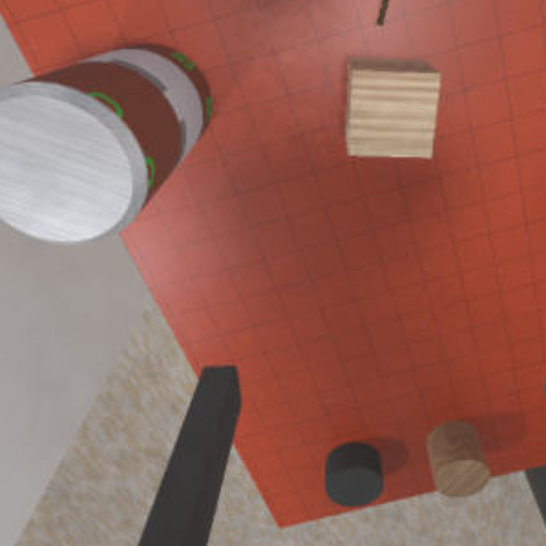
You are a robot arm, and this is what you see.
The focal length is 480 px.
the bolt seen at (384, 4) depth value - 9.4 in
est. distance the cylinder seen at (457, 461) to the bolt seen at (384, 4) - 13.6 in
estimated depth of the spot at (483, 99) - 10.5 in
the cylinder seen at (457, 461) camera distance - 15.5 in
